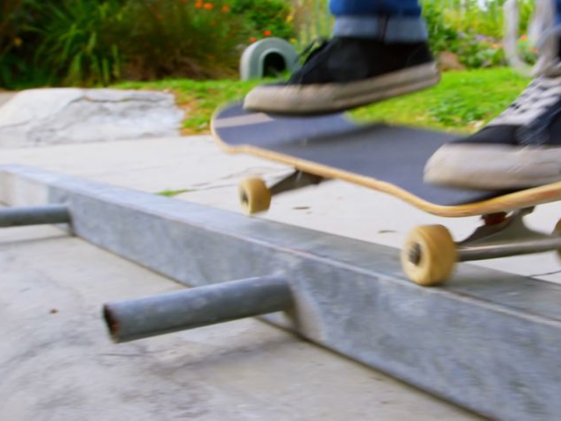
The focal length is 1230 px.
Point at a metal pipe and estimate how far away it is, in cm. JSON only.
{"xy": [195, 306], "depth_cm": 124.9}
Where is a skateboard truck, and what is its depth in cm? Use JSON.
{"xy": [497, 243], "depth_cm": 130.4}
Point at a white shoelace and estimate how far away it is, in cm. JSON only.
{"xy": [547, 60], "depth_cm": 125.5}
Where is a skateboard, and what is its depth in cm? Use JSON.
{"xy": [404, 181], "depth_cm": 128.7}
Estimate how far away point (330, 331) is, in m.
1.269
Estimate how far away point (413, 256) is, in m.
1.168
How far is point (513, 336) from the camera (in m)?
1.052
